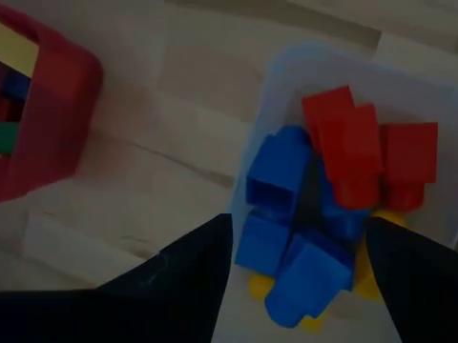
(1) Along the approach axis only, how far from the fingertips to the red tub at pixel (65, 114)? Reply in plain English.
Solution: The red tub at pixel (65, 114) is 12.8 centimetres ahead.
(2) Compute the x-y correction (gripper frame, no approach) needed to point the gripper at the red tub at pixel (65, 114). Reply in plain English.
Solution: Roughly 16.3 centimetres left and 1.7 centimetres up.
